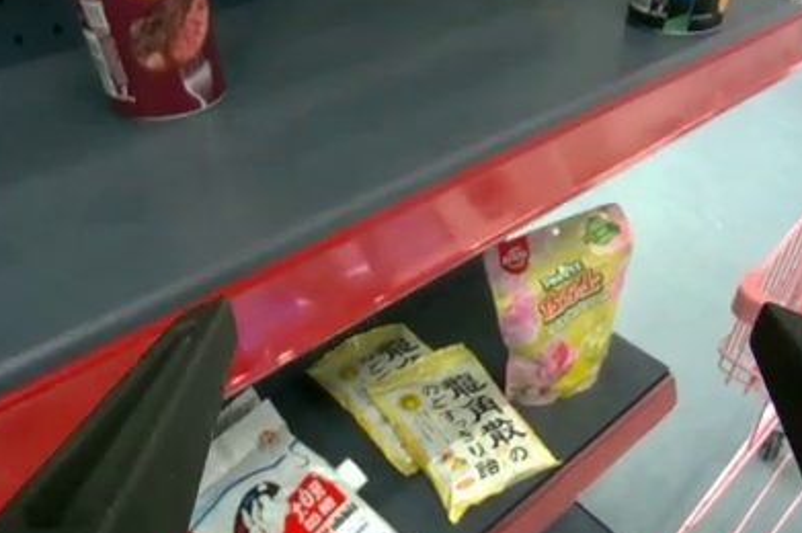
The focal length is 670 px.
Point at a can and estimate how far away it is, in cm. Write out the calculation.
Pixel: (146, 13)
Opposite edges: (91, 51), (210, 27)
Size in the image = √((210 − 91)² + (51 − 27)²) = 121 px
True size ≈ 6.3 cm
Depth = focal length × true size / size in the image = 670 × 6.3 / 121 = 34.9 cm
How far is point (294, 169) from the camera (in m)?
0.326
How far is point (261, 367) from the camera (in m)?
0.288
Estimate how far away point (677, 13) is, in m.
0.442
